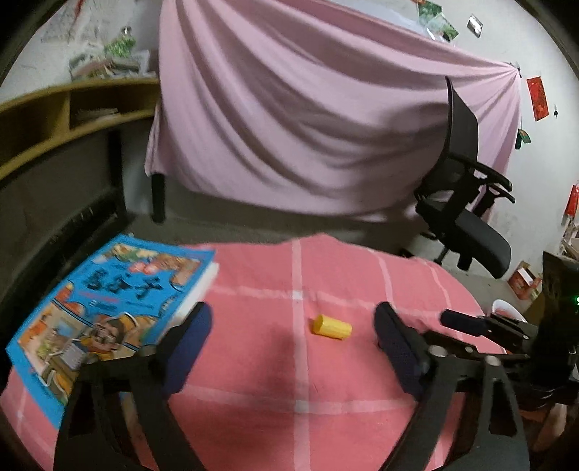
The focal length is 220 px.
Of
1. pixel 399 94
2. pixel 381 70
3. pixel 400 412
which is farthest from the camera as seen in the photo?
pixel 399 94

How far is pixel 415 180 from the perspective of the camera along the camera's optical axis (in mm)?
859

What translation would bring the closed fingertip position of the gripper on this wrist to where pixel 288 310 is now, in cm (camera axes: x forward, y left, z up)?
(4.7, 0.1, -1.9)

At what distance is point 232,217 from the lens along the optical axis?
3.394 ft

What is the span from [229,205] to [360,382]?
965 mm

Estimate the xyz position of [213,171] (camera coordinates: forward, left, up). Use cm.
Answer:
(79.7, 30.0, 28.5)

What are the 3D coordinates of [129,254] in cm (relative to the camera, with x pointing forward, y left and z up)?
(17.9, 16.1, -1.0)

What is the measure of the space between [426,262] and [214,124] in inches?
31.71

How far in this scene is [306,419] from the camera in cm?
10.3

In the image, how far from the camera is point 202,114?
0.683m

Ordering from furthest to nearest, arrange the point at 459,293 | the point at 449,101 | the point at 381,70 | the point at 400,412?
the point at 381,70, the point at 449,101, the point at 459,293, the point at 400,412

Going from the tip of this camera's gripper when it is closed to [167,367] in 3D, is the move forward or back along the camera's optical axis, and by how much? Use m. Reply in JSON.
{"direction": "back", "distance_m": 0.071}

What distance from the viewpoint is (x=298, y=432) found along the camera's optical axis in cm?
9.5

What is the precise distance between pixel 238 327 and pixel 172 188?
0.997 metres

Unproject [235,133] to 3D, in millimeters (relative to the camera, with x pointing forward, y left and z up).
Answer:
(743, 208, 417)

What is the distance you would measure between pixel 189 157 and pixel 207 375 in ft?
2.701

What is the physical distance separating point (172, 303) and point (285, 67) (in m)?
0.833

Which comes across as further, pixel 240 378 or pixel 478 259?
pixel 478 259

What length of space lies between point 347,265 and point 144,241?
0.732 feet

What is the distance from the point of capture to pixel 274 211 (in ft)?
3.326

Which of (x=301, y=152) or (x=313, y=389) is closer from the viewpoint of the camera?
(x=313, y=389)

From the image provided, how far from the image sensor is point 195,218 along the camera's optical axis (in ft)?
3.385

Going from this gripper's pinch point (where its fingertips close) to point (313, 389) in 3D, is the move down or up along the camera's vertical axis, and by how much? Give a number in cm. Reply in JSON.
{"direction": "down", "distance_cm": 5.9}

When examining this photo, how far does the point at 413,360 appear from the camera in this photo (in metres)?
0.065

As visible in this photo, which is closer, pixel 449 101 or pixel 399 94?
pixel 449 101

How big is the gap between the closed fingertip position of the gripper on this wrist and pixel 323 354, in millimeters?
53

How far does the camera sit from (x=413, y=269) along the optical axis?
264mm
